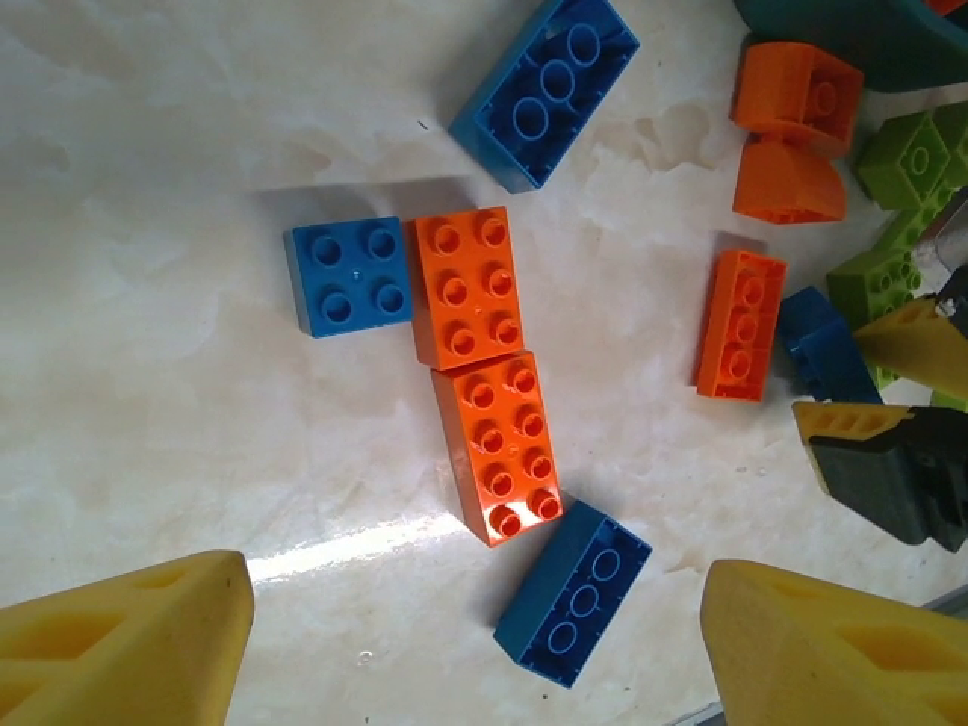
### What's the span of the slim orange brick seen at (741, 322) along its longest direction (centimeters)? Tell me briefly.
around 6.3 cm

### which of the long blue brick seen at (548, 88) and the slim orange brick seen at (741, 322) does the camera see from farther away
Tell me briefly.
Farther: the slim orange brick

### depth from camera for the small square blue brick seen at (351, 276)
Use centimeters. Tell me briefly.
The camera is 17.2 cm from the small square blue brick seen at (351, 276).

